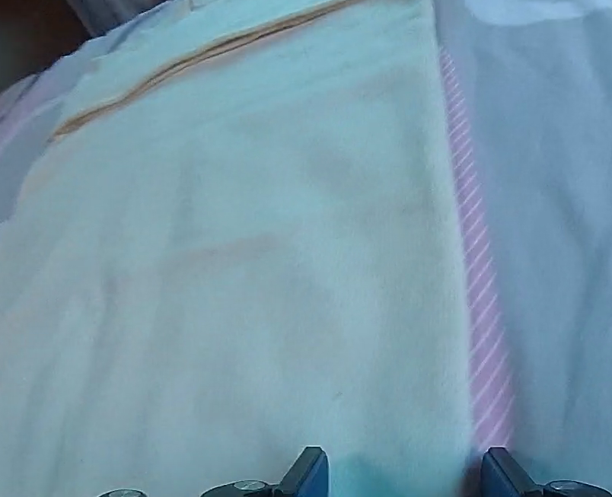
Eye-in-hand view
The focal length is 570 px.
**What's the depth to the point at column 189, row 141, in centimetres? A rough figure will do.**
37

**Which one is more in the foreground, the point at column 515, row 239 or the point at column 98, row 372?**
point at column 515, row 239

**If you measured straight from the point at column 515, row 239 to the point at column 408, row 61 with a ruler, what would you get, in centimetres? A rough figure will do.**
15

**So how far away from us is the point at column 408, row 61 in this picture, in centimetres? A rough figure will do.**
31

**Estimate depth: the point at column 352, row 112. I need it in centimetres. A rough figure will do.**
30

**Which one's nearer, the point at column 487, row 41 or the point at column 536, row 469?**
point at column 536, row 469

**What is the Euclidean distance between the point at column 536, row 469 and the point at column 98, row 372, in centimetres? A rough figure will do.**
21

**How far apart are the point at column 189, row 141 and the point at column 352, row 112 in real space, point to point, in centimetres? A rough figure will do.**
12

